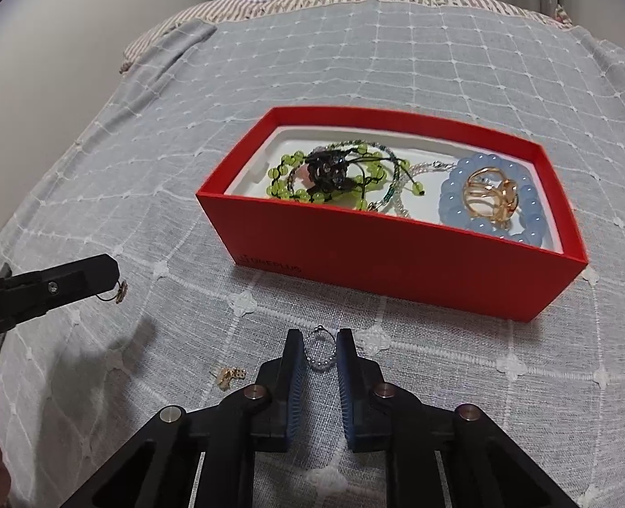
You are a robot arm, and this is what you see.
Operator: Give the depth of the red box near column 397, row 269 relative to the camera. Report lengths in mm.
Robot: Around 117 mm.
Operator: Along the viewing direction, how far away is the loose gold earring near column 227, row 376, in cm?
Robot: That's 12.4 cm.
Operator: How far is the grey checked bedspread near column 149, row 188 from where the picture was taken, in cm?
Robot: The depth is 25.0 cm.
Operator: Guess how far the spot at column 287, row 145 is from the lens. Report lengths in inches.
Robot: That's 6.5 in.
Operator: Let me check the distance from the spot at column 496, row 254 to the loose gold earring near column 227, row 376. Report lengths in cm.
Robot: I get 13.3 cm.
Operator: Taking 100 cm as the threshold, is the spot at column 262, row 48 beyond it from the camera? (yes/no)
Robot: No
